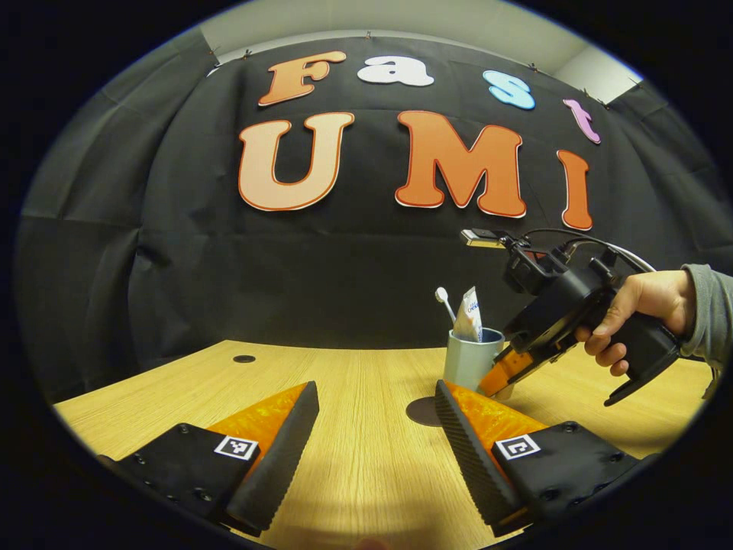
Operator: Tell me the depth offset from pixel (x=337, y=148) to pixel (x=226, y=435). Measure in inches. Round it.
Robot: -18 inches
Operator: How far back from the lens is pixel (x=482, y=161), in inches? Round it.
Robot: 21 inches
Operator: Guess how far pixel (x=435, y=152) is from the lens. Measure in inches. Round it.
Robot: 21 inches
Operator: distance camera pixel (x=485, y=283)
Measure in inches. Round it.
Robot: 24 inches
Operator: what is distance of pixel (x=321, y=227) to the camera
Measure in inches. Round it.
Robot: 23 inches
